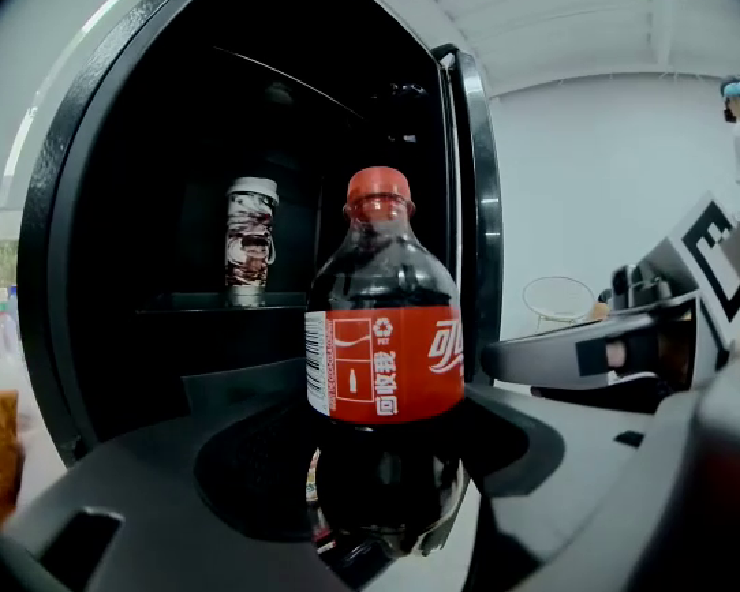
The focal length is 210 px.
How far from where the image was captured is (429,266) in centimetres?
8.7

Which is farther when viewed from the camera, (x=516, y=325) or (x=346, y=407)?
(x=516, y=325)

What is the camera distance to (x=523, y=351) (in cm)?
10.4

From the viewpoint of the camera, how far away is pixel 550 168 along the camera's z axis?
4.190 ft

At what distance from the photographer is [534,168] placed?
4.532 ft

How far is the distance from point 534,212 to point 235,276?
214.4cm

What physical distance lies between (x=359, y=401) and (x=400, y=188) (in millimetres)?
101

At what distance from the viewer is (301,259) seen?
436mm

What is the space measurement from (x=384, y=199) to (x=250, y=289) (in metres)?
0.291

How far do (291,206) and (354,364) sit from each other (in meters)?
0.436

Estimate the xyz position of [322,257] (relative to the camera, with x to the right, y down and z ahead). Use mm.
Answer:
(-107, -88, 455)

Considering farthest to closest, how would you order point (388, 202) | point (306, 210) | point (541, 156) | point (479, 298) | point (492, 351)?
point (541, 156), point (306, 210), point (479, 298), point (492, 351), point (388, 202)

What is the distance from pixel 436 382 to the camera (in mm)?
72

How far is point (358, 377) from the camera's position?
0.235ft

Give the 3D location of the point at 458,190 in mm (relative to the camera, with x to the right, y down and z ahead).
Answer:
(118, -142, 243)

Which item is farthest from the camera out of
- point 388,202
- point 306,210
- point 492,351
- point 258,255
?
point 306,210

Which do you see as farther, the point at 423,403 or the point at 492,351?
the point at 492,351

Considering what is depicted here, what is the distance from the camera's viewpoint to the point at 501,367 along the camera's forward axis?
11.8 cm

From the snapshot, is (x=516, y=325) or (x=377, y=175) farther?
(x=516, y=325)

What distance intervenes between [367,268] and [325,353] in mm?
39

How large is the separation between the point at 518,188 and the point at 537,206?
0.829ft

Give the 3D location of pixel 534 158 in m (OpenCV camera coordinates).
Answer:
(1.527, -1.274, 1.363)

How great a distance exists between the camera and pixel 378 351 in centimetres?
7.0
